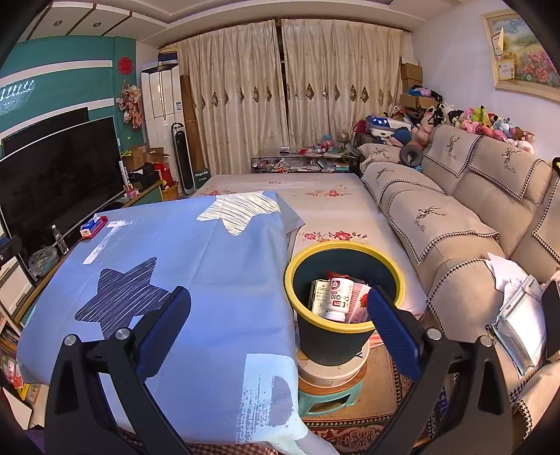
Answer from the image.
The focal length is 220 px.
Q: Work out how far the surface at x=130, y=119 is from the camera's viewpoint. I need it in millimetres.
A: It's roughly 1833 millimetres from the lens.
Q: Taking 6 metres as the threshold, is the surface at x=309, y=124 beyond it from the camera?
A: no
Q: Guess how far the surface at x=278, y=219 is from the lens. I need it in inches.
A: Roughly 19.2 inches from the viewpoint.
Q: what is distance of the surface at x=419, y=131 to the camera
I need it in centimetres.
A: I'd say 171.3 centimetres.
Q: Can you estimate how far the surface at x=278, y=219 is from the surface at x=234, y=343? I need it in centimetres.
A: Around 30.3 centimetres, point to point.
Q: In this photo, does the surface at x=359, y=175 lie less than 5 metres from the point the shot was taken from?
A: yes
